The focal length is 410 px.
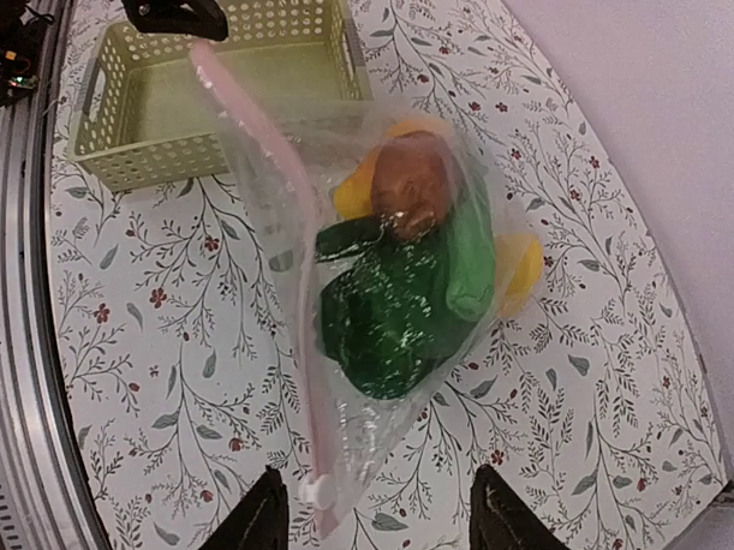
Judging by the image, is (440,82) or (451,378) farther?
(440,82)

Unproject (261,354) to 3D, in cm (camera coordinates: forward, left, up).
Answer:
(35.1, 9.4, -7.1)

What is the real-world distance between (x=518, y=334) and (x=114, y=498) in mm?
423

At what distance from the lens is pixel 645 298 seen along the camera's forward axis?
42.4cm

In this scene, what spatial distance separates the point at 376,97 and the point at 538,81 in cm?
25.3

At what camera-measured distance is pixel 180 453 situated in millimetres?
313

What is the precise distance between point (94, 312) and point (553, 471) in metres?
0.480

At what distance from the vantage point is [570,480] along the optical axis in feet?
1.138

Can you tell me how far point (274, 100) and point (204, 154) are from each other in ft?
0.420

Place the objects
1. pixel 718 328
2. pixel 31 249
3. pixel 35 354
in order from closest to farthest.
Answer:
pixel 35 354
pixel 31 249
pixel 718 328

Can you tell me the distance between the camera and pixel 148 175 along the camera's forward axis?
36.3cm

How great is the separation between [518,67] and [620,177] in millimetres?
215

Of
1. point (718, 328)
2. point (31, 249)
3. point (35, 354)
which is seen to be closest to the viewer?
point (35, 354)

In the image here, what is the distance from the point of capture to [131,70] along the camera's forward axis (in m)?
0.414

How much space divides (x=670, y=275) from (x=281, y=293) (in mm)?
500

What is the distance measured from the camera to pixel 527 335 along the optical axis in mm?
389

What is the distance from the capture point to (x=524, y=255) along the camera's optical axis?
34.5cm

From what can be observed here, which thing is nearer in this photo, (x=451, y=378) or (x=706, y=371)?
(x=451, y=378)

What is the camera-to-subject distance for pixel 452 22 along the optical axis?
0.529 m

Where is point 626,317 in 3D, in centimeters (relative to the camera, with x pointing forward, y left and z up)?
(41.2, -30.4, -5.0)

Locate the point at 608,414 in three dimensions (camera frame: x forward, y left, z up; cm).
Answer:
(37.3, -26.2, -15.2)

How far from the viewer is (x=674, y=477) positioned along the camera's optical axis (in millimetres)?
358
